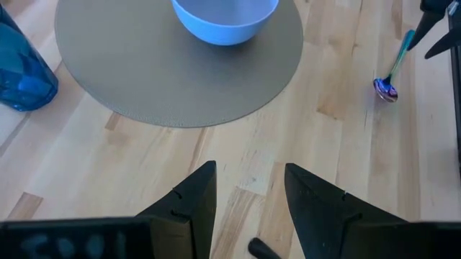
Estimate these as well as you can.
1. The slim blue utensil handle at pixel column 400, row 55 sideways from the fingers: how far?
right 284 mm
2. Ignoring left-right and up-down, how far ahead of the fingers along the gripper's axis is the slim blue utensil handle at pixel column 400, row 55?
332 mm
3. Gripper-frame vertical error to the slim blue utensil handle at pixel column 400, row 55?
up 43 mm
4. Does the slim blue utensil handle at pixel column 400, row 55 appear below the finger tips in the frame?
no
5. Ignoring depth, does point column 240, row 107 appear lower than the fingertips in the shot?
no
